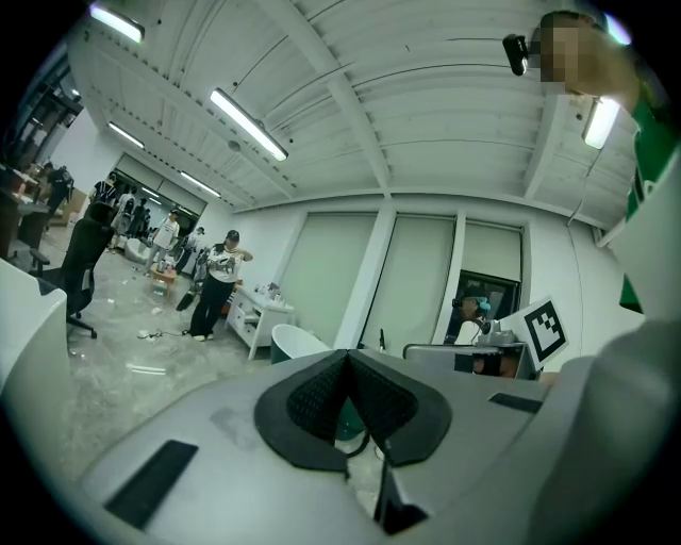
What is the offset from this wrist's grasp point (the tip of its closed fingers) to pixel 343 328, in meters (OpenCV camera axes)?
(-0.004, 0.601, 1.704)

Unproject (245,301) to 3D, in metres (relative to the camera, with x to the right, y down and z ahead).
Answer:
(-1.415, 0.428, 2.107)

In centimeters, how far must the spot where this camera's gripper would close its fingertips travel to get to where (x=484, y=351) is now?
13.9

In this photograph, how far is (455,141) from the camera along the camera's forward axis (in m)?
1.08

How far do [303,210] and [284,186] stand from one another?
0.57 m

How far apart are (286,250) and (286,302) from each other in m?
0.94

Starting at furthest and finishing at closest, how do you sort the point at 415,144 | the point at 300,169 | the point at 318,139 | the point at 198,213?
the point at 198,213, the point at 300,169, the point at 318,139, the point at 415,144

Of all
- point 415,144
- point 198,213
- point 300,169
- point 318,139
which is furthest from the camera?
point 198,213

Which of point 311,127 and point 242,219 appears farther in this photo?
point 242,219

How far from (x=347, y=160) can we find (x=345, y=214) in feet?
2.95

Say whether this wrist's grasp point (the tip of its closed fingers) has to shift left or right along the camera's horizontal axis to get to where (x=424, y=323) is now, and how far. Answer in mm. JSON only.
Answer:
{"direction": "right", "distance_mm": 867}

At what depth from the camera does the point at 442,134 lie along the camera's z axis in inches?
43.04

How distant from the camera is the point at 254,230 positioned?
3722mm

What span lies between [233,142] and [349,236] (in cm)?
211.3

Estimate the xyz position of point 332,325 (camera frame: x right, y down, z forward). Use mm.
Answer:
(-138, 707, 2081)

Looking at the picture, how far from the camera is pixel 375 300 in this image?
1.94m

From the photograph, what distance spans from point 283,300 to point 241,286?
789 millimetres

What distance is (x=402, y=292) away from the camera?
5.936ft

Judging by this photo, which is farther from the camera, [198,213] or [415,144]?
[198,213]

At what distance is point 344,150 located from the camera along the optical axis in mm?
1734

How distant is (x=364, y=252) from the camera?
7.237ft

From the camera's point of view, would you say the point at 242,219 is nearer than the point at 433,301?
No

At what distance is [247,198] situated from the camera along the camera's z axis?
379.2 cm

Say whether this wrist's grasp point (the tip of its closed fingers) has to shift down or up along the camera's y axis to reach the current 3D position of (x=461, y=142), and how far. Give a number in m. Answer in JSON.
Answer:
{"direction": "up", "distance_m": 1.289}

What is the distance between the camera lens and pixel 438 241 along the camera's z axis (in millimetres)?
1763

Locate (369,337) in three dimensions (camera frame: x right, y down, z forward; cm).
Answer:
(32.1, 78.5, 182.5)

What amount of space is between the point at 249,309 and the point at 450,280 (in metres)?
2.46
